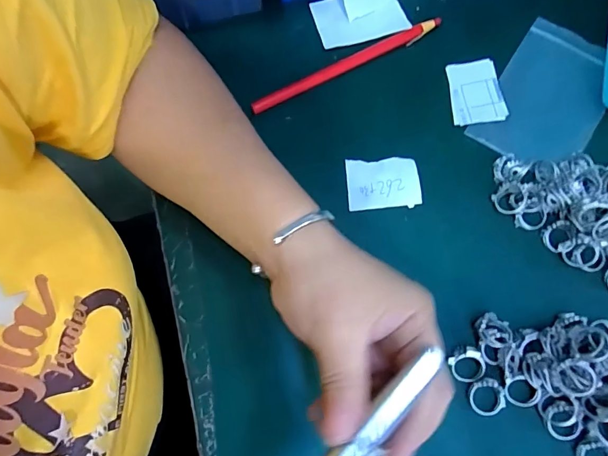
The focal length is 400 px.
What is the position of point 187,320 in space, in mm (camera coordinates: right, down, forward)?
(-82, 65, 275)

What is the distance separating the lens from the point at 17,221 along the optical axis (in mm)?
156

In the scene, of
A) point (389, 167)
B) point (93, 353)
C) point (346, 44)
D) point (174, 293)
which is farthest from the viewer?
point (346, 44)

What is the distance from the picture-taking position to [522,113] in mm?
323

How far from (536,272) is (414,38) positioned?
0.669 feet

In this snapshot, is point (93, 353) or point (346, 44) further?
point (346, 44)

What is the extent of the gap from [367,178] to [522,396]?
17.8 cm

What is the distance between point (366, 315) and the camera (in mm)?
194

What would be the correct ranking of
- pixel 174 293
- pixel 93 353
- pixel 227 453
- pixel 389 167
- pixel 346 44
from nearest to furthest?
pixel 93 353 < pixel 227 453 < pixel 174 293 < pixel 389 167 < pixel 346 44

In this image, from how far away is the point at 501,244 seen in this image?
292 mm

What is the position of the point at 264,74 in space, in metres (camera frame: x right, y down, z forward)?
(-0.033, -0.123, 0.333)

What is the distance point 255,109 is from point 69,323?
0.670 feet

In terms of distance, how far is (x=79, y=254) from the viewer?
0.19 m

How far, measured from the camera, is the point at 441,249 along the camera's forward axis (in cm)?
29.3

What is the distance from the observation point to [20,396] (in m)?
0.17

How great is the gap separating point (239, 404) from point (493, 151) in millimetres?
255

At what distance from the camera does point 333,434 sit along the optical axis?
17.0 cm

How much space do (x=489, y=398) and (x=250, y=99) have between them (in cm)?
27.1

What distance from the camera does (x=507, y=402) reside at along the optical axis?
260 millimetres

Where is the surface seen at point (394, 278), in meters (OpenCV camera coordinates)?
(0.046, 0.026, 0.208)

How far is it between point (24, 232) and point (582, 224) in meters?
0.33

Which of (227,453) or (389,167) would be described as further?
(389,167)

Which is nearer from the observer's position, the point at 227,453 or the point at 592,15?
the point at 227,453
